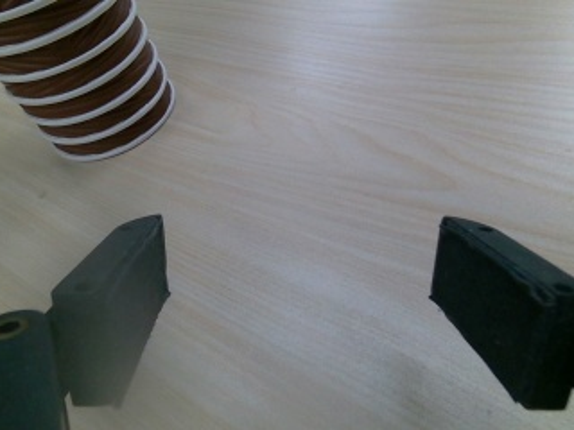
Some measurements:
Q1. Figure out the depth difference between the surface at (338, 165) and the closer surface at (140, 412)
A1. about 2.2 inches

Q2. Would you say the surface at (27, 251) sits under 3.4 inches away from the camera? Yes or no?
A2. no

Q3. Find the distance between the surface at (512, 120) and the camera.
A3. about 7.8 inches

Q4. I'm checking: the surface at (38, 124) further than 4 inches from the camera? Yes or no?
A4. yes

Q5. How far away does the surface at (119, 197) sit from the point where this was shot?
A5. about 8.2 inches

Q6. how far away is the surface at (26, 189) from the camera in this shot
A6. about 8.8 inches

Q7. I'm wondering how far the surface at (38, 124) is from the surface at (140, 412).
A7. about 6.7 inches

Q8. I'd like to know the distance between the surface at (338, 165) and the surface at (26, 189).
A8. about 7.3 inches

